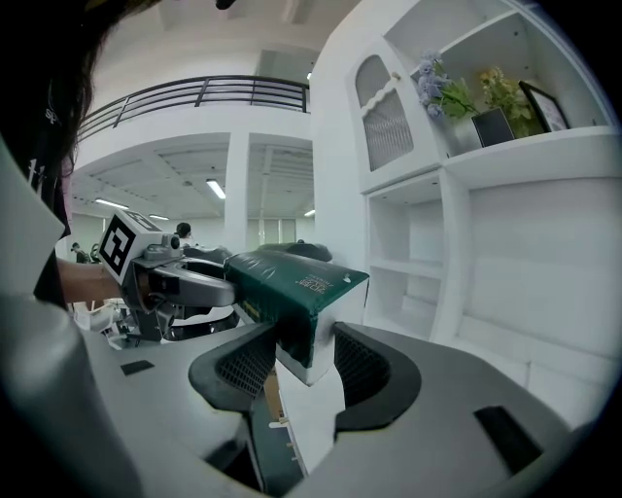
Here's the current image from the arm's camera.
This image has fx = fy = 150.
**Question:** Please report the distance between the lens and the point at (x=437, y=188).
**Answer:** Roughly 342 mm.

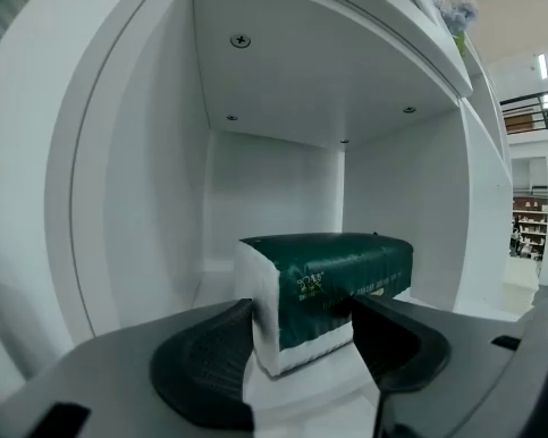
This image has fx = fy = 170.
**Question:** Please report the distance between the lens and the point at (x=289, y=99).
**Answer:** Roughly 175 mm.

